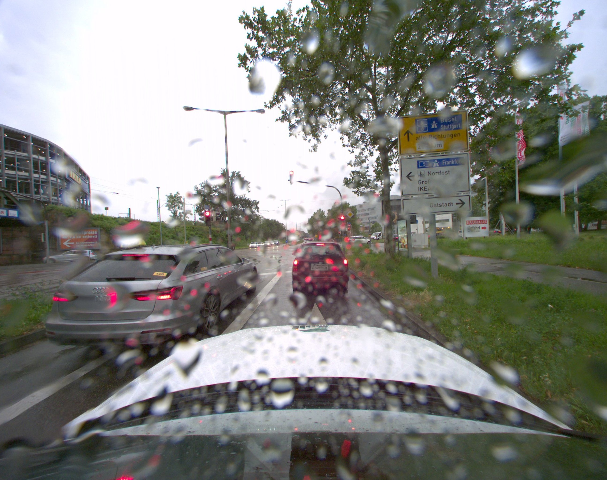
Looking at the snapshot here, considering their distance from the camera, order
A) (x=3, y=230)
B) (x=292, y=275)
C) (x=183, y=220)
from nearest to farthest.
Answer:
1. (x=292, y=275)
2. (x=3, y=230)
3. (x=183, y=220)

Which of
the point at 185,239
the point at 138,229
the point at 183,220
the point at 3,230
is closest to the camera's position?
the point at 3,230

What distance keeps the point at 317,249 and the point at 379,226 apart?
2.28 metres

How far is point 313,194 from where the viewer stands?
54.7ft

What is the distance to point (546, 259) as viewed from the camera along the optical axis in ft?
31.5

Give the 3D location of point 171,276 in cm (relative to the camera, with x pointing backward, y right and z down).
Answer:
(-310, -187, 51)

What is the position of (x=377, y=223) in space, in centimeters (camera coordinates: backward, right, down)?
(-712, 218, -48)

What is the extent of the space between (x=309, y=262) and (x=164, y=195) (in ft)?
160

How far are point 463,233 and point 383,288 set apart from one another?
21.4 m

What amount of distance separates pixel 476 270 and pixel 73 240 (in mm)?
41538

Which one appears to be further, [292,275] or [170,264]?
[292,275]

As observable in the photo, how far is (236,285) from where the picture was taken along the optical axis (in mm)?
4985

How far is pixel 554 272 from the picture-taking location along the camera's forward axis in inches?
295

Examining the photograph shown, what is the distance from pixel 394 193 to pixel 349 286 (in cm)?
318

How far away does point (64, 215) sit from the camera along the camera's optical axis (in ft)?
94.2

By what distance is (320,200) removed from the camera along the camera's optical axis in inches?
664

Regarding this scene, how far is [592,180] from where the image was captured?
8.98 m

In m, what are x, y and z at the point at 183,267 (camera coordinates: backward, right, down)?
(-3.28, -1.79, 0.41)

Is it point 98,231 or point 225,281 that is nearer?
point 225,281

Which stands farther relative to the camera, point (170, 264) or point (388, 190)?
point (388, 190)

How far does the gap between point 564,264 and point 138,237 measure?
4424 centimetres

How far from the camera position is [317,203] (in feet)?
55.4

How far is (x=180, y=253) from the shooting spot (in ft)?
11.4
